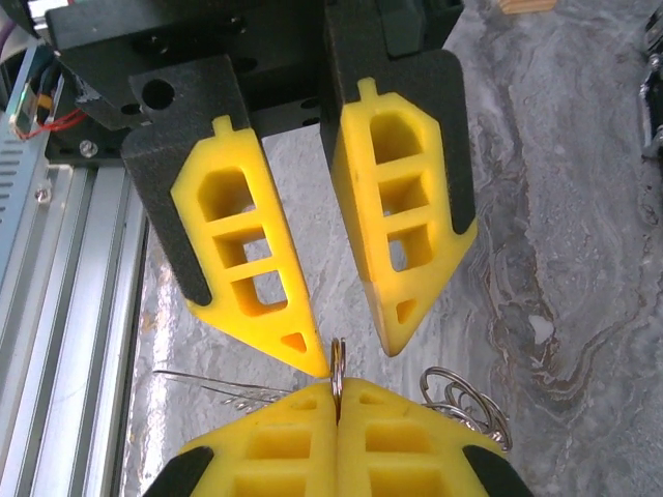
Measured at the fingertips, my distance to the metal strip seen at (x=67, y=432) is 9.5 in.
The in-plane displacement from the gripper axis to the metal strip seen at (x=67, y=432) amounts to 6.5 in to the left and 5.5 in down.
